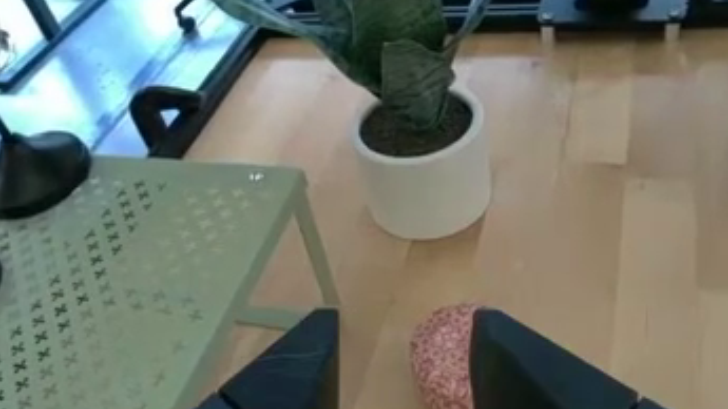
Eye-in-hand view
sensor-to-pixel <93, 260> distance: 33.9 centimeters
estimated depth of pixel <319, 110>: 65.1 centimeters
d(pixel <58, 123>, pixel <473, 129>): 235.7 centimeters
pixel <119, 376> to pixel <444, 397> straight line: 17.4 centimeters
pixel <518, 150> vs pixel <473, 129> farther: Pixel <518, 150>
pixel <119, 376> observed depth: 28.3 centimeters
